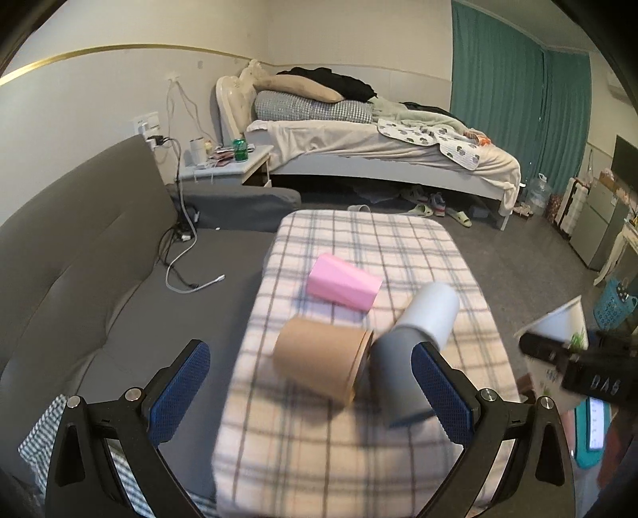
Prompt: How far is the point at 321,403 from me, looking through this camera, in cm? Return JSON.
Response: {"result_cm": 25}

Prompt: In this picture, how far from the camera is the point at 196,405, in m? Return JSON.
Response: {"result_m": 0.43}

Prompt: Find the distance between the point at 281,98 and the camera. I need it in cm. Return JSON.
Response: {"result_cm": 139}

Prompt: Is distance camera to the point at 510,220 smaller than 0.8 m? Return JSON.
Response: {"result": false}

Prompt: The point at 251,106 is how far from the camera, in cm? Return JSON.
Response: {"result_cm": 143}

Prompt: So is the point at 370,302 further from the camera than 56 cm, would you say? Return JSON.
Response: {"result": false}

